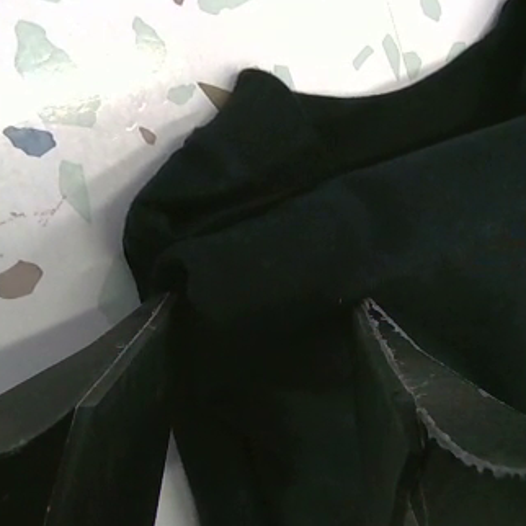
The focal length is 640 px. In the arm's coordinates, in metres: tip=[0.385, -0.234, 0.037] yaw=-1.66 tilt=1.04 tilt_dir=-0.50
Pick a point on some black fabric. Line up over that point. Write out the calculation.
Black fabric: pixel (515, 200)
Going straight down, the gripper lands at: (240, 306)
Error right in the picture ≈ 0.091 m
Error up in the picture ≈ 0.030 m
Picture right, in the arm's axes = (cos(yaw), sin(yaw)) = (cos(-1.66), sin(-1.66)) = (-0.089, -0.996)
Picture up, in the arm's axes = (-sin(yaw), cos(yaw)) = (0.996, -0.089)
Move = error right * picture right + error up * picture up = 0.091 * (-0.089, -0.996) + 0.030 * (0.996, -0.089) = (0.022, -0.093) m
New position = tip + move = (0.385, -0.234) + (0.022, -0.093) = (0.407, -0.327) m
Distance to move = sqrt(0.022^2 + (-0.093)^2) = 0.096 m
Lined up already (within 0.02 m)? 0.096 >= 0.02, so no
